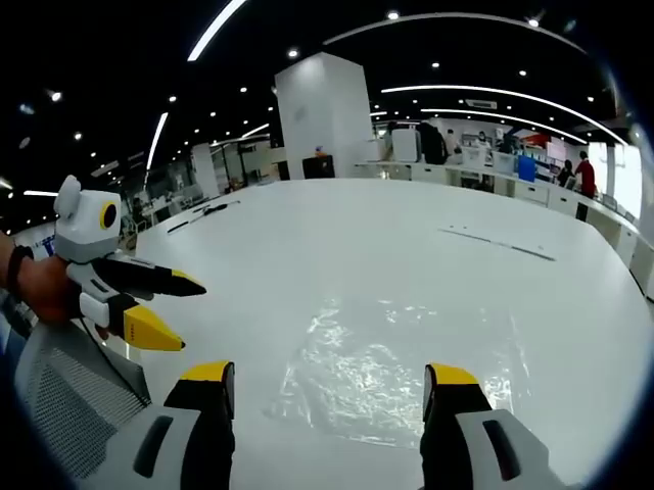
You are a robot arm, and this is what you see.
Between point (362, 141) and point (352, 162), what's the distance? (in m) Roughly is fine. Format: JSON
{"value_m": 0.3}
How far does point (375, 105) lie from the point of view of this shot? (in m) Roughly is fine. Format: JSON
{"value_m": 4.5}
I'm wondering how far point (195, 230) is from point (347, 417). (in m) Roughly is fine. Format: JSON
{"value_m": 0.8}
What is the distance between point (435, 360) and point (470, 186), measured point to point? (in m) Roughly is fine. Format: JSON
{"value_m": 4.5}
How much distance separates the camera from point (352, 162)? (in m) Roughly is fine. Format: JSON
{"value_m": 2.6}
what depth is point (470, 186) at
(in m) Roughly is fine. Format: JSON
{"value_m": 3.4}
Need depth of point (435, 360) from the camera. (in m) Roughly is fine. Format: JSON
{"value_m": 0.2}
